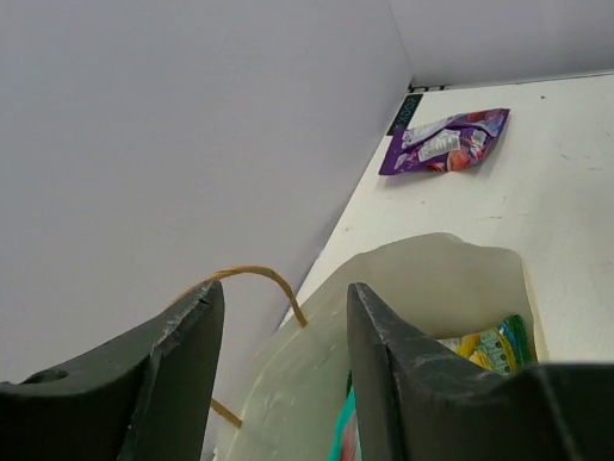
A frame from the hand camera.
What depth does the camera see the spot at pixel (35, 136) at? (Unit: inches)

15.2 inches

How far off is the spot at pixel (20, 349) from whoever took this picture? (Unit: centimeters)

39.2 centimeters

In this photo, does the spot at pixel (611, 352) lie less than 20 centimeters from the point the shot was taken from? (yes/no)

no

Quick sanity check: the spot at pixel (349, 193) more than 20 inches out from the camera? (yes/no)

yes

